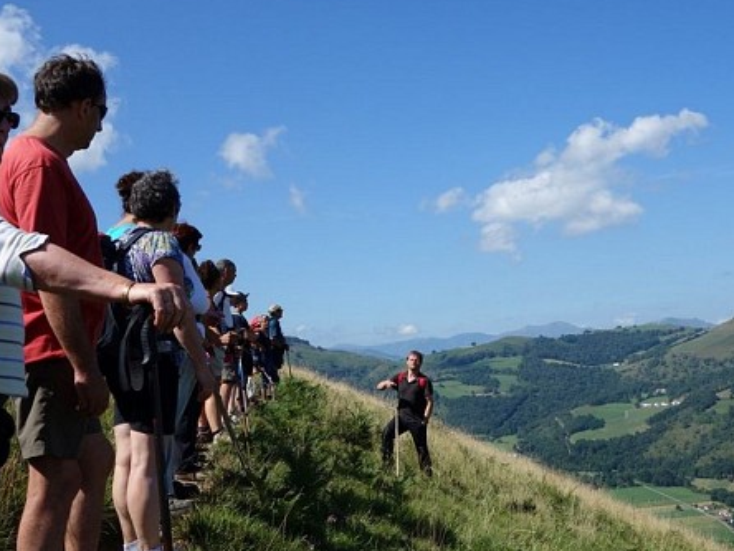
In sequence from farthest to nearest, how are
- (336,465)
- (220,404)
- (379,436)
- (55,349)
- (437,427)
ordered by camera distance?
1. (437,427)
2. (379,436)
3. (336,465)
4. (220,404)
5. (55,349)

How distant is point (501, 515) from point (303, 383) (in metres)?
3.26

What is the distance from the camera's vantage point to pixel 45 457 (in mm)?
2850

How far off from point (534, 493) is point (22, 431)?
1035 cm

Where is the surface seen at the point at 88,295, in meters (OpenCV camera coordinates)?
(-0.66, 0.05, 1.89)

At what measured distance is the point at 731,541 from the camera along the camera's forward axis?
16.3 meters

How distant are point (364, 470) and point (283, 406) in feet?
3.65

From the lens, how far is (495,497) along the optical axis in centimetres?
1030

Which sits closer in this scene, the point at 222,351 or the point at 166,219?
the point at 166,219

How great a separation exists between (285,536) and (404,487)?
3.67 metres

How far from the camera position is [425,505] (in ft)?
25.5

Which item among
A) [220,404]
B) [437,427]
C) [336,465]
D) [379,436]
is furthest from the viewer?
[437,427]

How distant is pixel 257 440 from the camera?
6296 mm

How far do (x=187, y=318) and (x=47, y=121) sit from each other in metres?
1.60

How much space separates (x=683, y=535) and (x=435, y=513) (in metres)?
8.65

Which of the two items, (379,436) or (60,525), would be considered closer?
(60,525)

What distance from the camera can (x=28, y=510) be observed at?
9.53 feet

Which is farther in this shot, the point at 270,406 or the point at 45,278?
the point at 270,406

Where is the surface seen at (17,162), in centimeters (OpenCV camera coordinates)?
(-133, -43, 306)

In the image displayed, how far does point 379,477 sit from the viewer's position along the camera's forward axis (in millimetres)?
8136

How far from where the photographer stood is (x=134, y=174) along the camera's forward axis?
17.0 feet

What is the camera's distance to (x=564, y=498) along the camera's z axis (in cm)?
1243

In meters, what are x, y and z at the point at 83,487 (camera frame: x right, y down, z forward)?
(-1.17, 0.88, 3.23)
